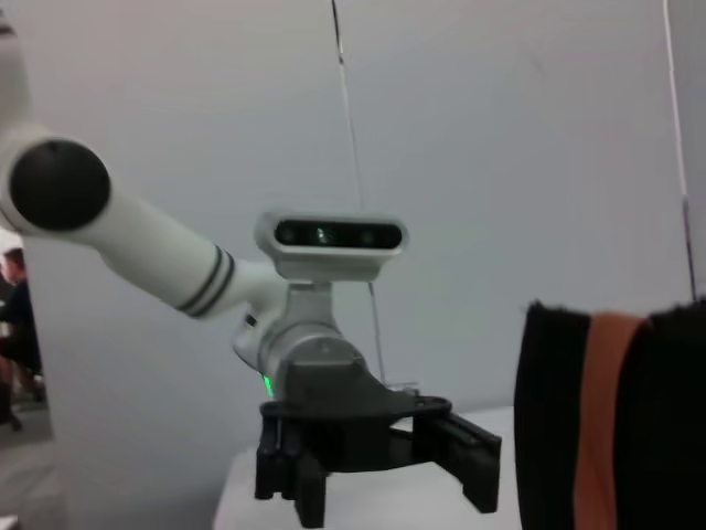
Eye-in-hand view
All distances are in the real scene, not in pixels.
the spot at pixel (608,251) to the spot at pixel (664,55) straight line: 24 cm
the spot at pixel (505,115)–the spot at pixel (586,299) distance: 25 cm
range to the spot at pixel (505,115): 80 cm
